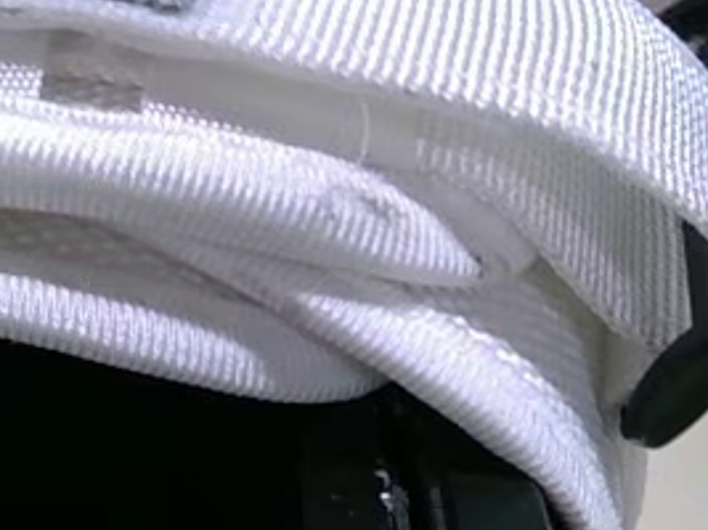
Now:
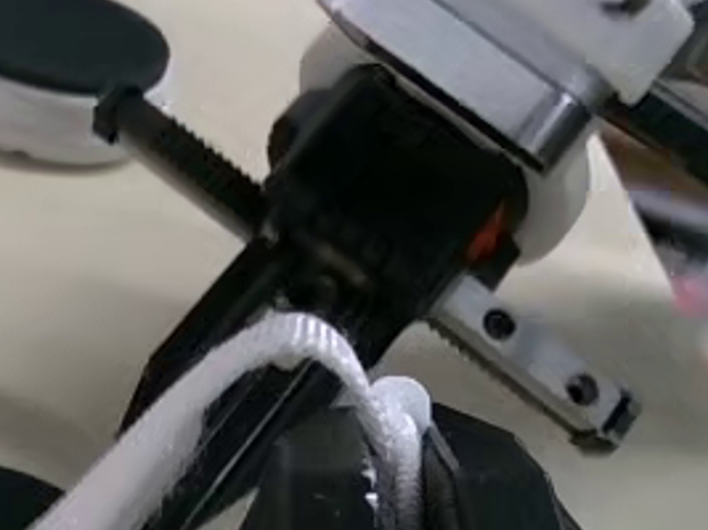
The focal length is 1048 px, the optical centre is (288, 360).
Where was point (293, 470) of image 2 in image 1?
on the gripper
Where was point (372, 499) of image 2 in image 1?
on the gripper
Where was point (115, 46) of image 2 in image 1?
out of view
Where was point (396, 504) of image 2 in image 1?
on the gripper
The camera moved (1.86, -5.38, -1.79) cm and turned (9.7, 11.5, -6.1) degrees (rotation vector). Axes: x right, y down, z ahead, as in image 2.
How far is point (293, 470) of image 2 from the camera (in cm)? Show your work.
Same point in image 1: it moves with the camera, so can't triangulate
Depth ≈ 7.7 cm
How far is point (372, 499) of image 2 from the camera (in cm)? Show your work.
Same point in image 1: it moves with the camera, so can't triangulate
Depth ≈ 7.5 cm
